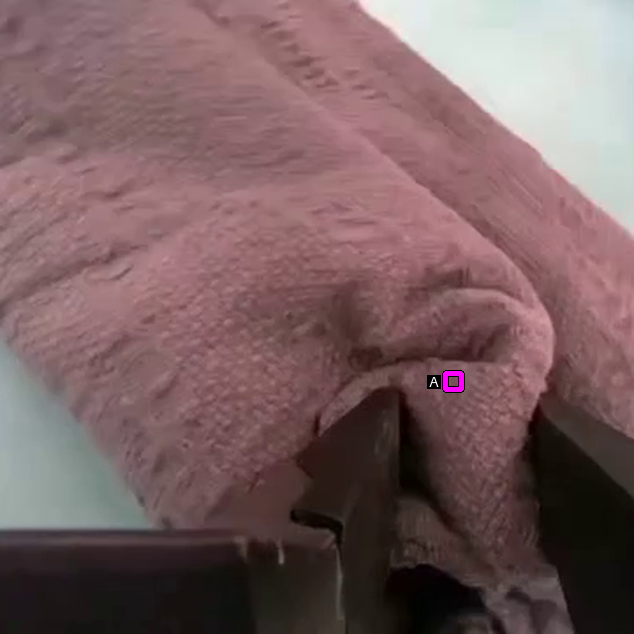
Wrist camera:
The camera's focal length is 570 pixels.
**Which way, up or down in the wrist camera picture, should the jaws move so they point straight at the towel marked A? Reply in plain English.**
The gripper, to aim squarely at the towel marked A, must move in the image up.

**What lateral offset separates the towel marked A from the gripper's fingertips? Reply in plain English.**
The lateral offset of the towel marked A from the gripper fingertips is 0.2 cm to the left.

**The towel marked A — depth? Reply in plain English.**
The camera's distance to the towel marked A comes out to 9.8 cm.

